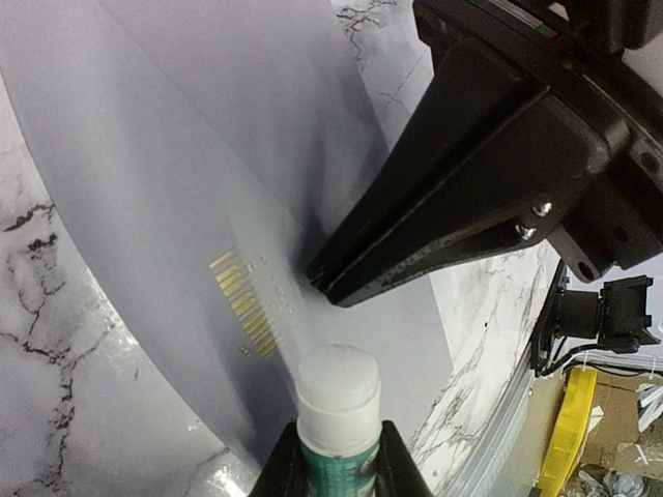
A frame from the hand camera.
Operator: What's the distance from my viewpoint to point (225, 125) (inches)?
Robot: It's roughly 3.3 inches from the lens.
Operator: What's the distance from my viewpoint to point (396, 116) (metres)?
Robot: It's roughly 0.138 metres from the lens.
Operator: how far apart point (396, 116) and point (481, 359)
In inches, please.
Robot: roughly 6.5 inches
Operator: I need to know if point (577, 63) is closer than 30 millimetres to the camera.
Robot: No.
